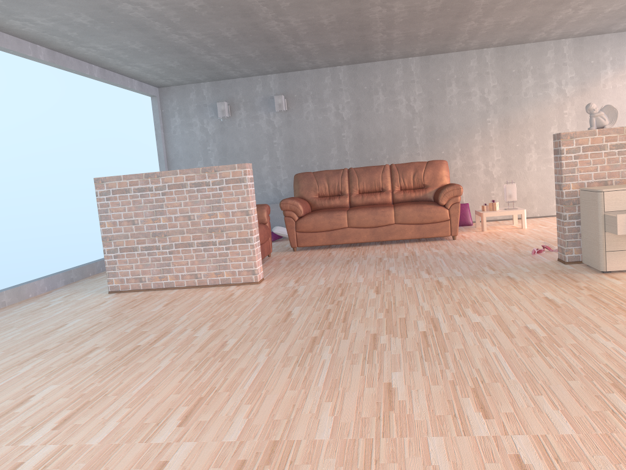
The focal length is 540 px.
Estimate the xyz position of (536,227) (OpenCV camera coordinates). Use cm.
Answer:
(282, -10, 685)

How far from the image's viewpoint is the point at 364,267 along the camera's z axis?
5093mm

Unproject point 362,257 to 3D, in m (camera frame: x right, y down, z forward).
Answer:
(0.52, 0.24, 5.73)

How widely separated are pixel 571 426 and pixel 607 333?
107cm

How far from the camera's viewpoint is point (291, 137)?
324 inches

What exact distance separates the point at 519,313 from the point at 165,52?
5010 mm

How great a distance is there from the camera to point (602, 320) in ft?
9.40

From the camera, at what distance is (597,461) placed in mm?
1571

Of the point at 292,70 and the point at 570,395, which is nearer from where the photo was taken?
the point at 570,395

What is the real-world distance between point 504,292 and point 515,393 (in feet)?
5.48

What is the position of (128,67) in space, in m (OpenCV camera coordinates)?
(-2.34, -2.12, 6.87)

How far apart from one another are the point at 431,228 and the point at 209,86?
4176mm

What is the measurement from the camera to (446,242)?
20.6ft

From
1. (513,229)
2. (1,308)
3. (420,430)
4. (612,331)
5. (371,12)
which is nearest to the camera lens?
(420,430)

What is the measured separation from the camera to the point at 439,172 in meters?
7.01

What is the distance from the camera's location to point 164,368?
2.73 metres

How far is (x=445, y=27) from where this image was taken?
6309mm

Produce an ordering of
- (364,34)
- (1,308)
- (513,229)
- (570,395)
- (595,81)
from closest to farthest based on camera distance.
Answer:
(570,395), (1,308), (364,34), (513,229), (595,81)

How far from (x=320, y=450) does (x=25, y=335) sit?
9.05ft

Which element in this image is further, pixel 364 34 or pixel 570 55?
pixel 570 55

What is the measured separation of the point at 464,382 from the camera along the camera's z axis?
2.22 meters

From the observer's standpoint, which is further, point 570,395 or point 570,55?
point 570,55

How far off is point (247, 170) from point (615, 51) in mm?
5857
